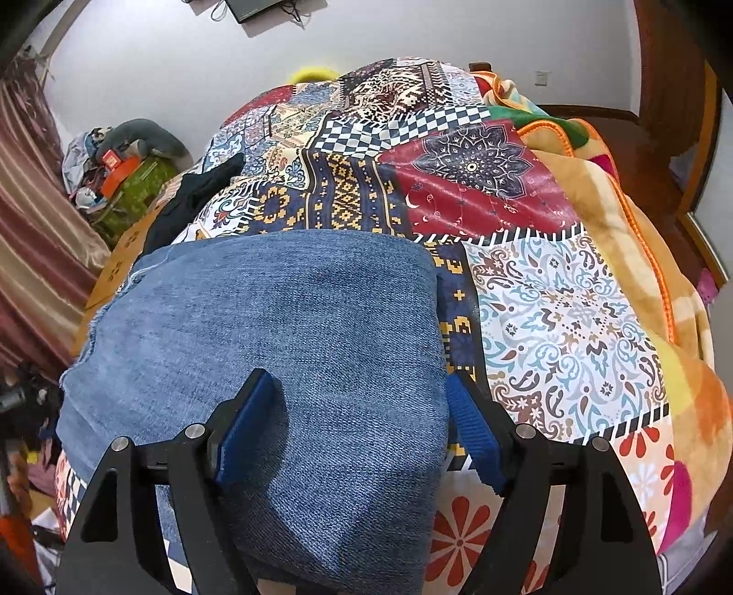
estimated depth of the surface at (x=387, y=202): 24.5 cm
d(the surface at (x=169, y=356), the surface at (x=489, y=332)): 19.0 cm
estimated 3D distance, the surface at (x=387, y=202) to the surface at (x=442, y=489): 22.7 cm
straight-line distance the surface at (x=396, y=427) to the surface at (x=557, y=422): 10.0 cm
the surface at (x=169, y=356) depth (from camera): 13.2 cm
the surface at (x=561, y=267) distance from viewpoint: 17.5 cm
